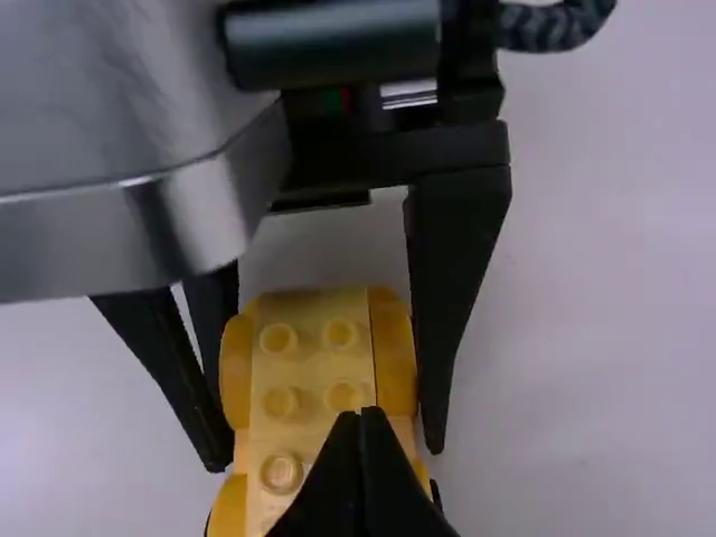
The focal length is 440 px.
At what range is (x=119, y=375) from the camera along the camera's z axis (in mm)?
158

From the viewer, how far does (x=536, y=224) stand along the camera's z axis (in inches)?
6.48

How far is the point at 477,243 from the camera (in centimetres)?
8.6

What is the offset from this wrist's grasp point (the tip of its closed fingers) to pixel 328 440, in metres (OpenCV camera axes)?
(-0.006, -0.006, -0.018)

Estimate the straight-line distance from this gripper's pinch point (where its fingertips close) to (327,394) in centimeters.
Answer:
1.3

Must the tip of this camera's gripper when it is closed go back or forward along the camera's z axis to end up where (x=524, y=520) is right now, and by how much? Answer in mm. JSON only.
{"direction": "forward", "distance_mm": 29}

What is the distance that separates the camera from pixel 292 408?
0.10 m

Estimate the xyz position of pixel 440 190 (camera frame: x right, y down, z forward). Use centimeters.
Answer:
(1.5, -1.6, 8.3)

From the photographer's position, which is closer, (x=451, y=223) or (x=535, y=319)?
(x=451, y=223)

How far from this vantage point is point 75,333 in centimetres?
16.8

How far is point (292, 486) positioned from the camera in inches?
3.73

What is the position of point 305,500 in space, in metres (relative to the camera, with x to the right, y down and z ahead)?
(-0.007, 0.030, 0.059)

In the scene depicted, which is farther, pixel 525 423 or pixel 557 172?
pixel 557 172

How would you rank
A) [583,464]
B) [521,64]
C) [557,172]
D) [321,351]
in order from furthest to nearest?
[521,64] → [557,172] → [583,464] → [321,351]

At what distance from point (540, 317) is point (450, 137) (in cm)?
9.2

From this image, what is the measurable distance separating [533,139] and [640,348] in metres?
0.09

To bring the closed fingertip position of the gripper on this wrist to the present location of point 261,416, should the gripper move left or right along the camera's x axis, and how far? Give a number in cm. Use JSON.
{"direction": "left", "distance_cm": 2.3}

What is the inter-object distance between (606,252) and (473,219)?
0.10 m

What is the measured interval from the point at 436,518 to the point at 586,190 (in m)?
0.15

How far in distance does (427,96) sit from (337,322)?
0.06 meters

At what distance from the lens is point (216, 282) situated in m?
0.12

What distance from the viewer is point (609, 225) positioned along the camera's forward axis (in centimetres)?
16.1

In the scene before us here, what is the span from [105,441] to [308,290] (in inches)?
3.76

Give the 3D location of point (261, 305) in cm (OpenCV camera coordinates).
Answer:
(-2.5, 0.8, 11.2)

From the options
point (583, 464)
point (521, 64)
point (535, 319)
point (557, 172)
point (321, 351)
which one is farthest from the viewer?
point (521, 64)

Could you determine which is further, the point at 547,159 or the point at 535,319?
the point at 547,159

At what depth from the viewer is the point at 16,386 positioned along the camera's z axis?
161mm
